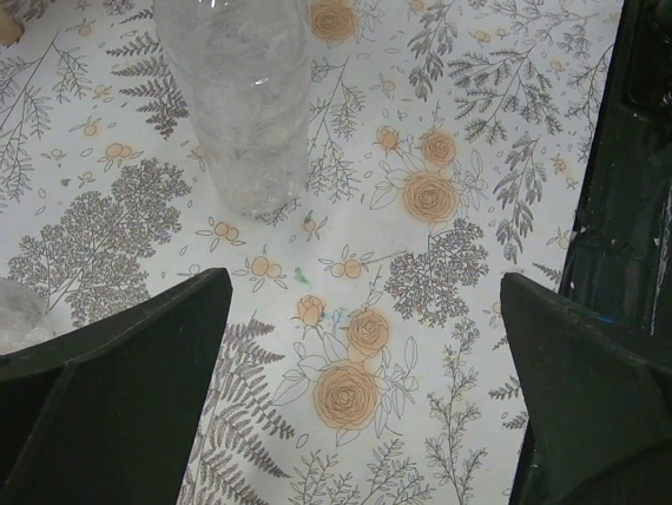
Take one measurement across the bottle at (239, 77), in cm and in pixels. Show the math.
Physical size ≈ 5.5 cm
Edge pixels: (175, 77), (309, 77)
Size in the image = 309 − 175 = 134 px
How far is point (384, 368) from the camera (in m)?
0.292
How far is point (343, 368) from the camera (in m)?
0.289
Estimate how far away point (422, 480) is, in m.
0.272
